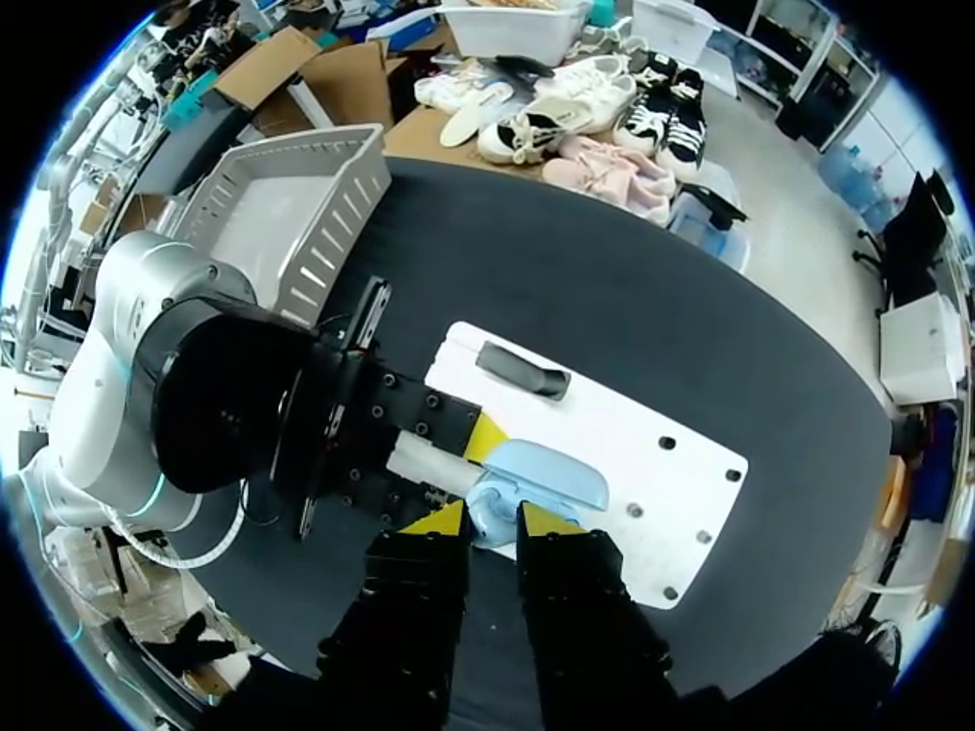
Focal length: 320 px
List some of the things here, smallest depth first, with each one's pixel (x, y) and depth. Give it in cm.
1. dark gray handle: [552, 384]; 22.1 cm
2. white board: [674, 489]; 22.7 cm
3. gray plastic basket: [288, 210]; 31.8 cm
4. pink shoe: [616, 181]; 44.0 cm
5. pink shoe: [657, 180]; 45.5 cm
6. white shoe: [524, 137]; 49.2 cm

